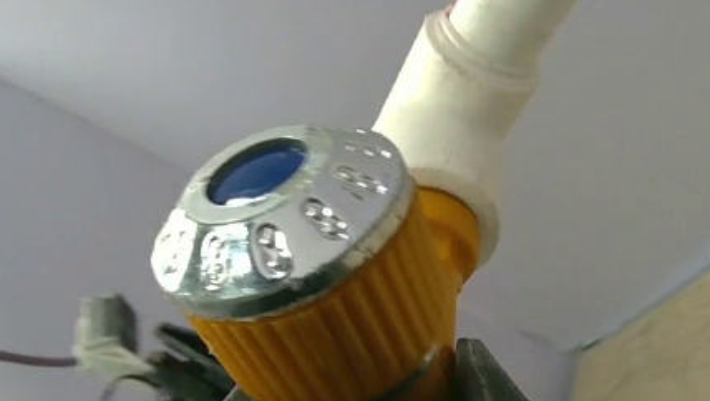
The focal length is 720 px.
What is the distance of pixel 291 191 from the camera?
0.311ft

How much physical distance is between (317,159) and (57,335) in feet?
2.525

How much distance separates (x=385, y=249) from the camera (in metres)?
0.092

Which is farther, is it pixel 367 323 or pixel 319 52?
pixel 319 52

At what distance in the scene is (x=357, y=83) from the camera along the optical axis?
75.9cm

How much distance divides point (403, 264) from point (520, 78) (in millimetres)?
100

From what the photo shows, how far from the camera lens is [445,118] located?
0.175 meters

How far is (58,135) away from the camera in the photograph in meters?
0.911

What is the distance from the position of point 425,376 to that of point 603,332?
888 mm

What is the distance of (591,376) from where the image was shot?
86.8 centimetres

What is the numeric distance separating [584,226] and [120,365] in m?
0.531

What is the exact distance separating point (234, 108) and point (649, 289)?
529 mm

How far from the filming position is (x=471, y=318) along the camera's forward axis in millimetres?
961

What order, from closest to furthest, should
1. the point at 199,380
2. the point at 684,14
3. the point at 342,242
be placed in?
the point at 342,242 → the point at 199,380 → the point at 684,14

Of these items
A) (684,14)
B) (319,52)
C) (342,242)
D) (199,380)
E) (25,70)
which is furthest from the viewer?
(25,70)

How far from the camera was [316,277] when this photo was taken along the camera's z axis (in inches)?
3.48

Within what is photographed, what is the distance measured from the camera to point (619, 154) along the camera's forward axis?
716mm

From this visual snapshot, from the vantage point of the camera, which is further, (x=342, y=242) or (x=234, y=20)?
(x=234, y=20)

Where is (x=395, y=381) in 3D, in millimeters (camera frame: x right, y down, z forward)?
(6, 26, 101)

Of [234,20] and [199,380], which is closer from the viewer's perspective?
[199,380]

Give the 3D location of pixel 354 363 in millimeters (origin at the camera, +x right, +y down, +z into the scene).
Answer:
(0, 22, 96)

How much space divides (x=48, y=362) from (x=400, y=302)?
2.493ft

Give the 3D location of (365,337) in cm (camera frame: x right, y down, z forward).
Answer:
(0.1, 1.8, 9.5)
